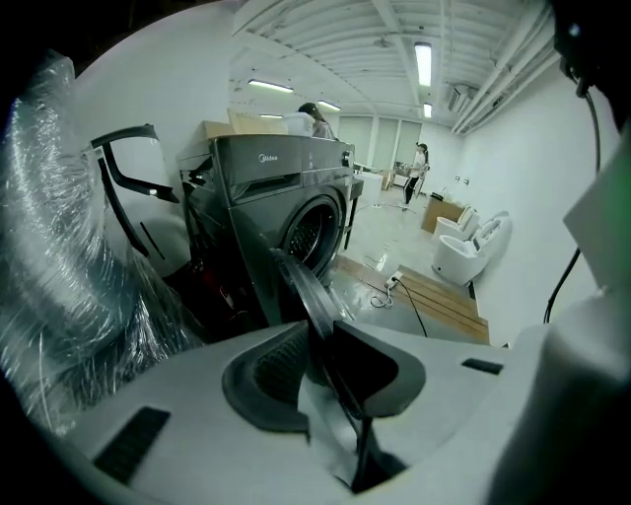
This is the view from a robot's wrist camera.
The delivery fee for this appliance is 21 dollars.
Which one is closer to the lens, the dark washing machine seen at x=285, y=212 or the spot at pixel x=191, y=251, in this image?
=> the dark washing machine seen at x=285, y=212
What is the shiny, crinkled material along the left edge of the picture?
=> Clear plastic wrap
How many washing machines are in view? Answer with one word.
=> One
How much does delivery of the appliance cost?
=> 21 dollars
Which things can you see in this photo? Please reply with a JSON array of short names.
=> ["washing machine", "people", "toilets", "clear plastic wrap", "cardboard box", "power strip", "ceiling lights", "black gripper"]
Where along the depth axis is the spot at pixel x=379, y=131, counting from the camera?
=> roughly 4.45 metres
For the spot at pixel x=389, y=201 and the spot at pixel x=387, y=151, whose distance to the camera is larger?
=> the spot at pixel x=387, y=151
